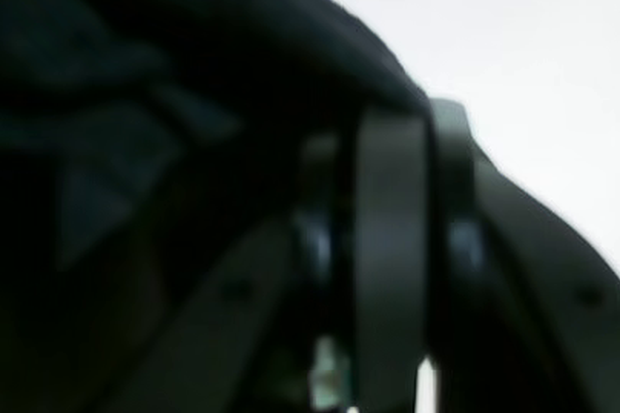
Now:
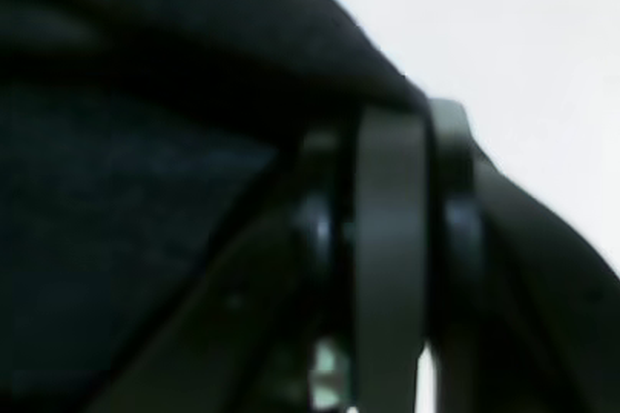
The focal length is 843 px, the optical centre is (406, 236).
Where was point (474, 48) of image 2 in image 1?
out of view
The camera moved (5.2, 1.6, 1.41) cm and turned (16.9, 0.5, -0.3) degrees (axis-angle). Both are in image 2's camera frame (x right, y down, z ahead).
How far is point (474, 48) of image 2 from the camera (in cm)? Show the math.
Same point in image 1: out of view, so can't triangulate
Depth by eye ≈ 18.3 cm
